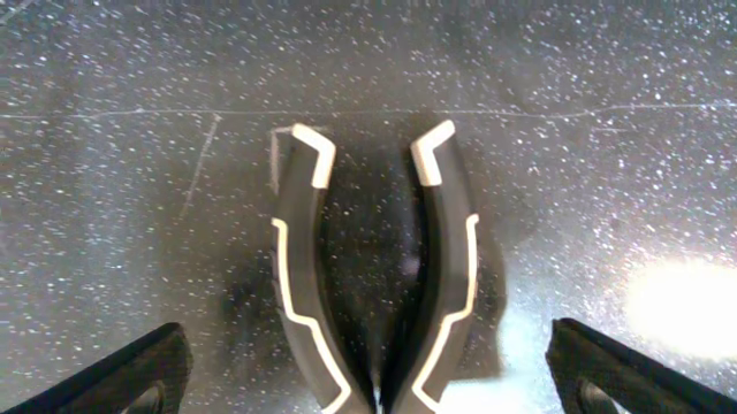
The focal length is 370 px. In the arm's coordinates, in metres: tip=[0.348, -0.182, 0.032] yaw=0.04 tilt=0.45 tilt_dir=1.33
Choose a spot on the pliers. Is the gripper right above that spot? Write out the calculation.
Pliers: at (306, 265)
Going straight down, the gripper lands at: (357, 320)
Offset right in the picture ≈ -0.014 m
Offset up in the picture ≈ 0.021 m
Picture right, in the arm's axes = (cos(yaw), sin(yaw)) = (cos(0.04), sin(0.04)) = (0.999, 0.040)
Picture up, in the arm's axes = (-sin(yaw), cos(yaw)) = (-0.040, 0.999)
Move = offset right * picture right + offset up * picture up = -0.014 * (0.999, 0.040) + 0.021 * (-0.040, 0.999) = (-0.015, 0.020) m
New position = tip + move = (0.348, -0.182) + (-0.015, 0.020) = (0.333, -0.162) m
Length of the move = sqrt((-0.015)^2 + 0.020^2) = 0.025 m
Lined up (within 0.02 m)? 0.025 >= 0.02, so no
